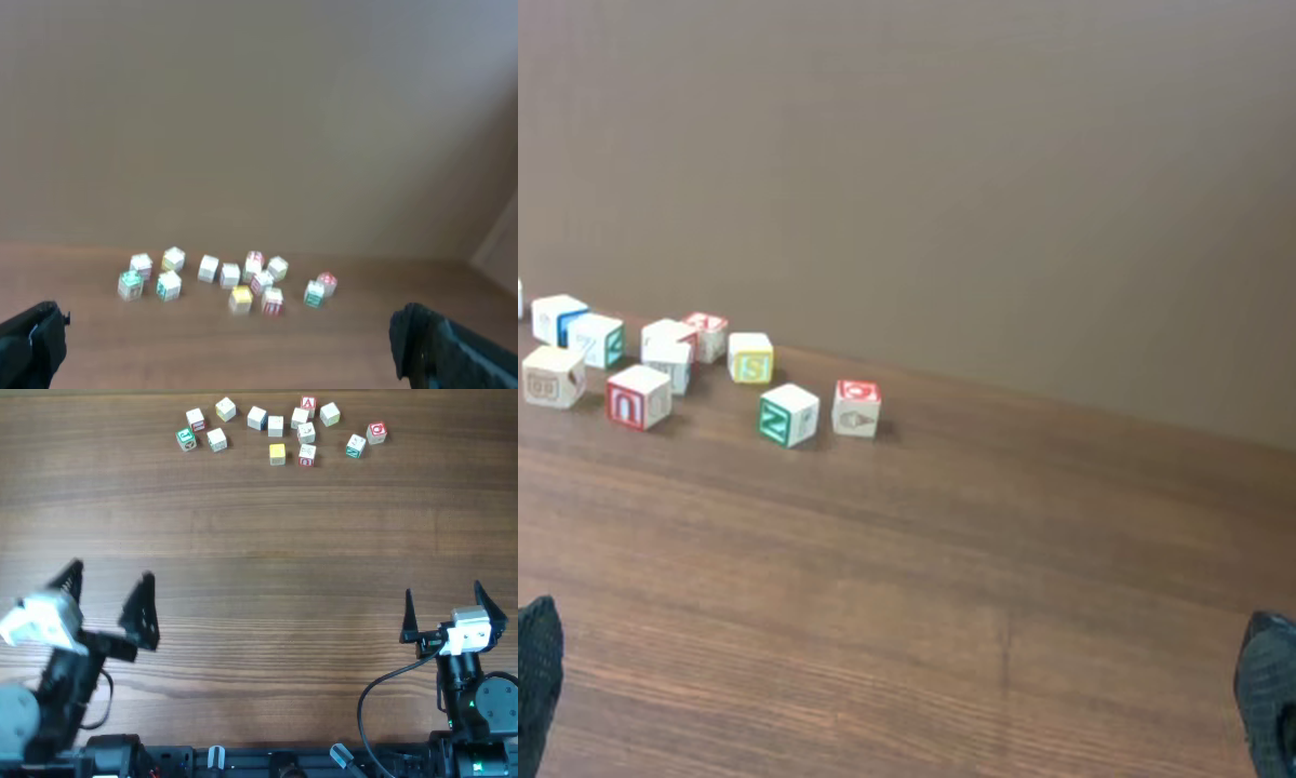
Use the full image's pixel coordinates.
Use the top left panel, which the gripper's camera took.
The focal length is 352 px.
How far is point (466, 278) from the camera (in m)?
0.928
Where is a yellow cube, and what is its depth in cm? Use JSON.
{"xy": [241, 299], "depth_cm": 59.8}
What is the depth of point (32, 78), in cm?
52.0
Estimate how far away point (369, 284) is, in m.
0.789
